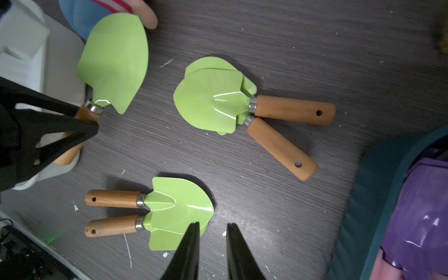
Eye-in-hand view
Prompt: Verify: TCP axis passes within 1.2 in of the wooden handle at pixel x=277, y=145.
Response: No

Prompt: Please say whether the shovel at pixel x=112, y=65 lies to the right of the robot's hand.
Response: No

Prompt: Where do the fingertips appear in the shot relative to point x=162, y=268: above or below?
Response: In the shot, the fingertips are above point x=162, y=268.

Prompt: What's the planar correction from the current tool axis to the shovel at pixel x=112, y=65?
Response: The alignment correction needed for the shovel at pixel x=112, y=65 in the tool frame is 11.6 cm to the left and 8.0 cm up.

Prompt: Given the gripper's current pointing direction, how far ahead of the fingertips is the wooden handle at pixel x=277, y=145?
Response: The approach-axis offset between the TCP and the wooden handle at pixel x=277, y=145 is 8.5 cm.

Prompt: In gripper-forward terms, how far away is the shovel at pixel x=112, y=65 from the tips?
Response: The gripper's remaining advance to be level with the shovel at pixel x=112, y=65 is 12.6 cm.

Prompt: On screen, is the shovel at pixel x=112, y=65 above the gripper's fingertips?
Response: Yes.

